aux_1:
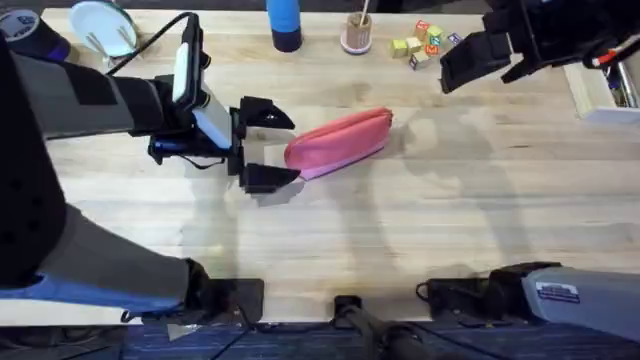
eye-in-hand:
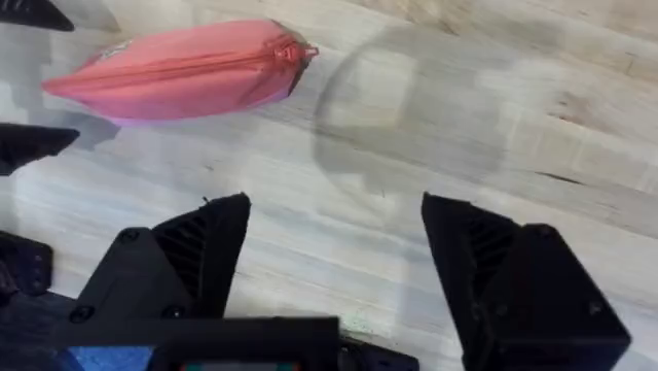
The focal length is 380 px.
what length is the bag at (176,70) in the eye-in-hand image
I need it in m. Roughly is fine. 0.24
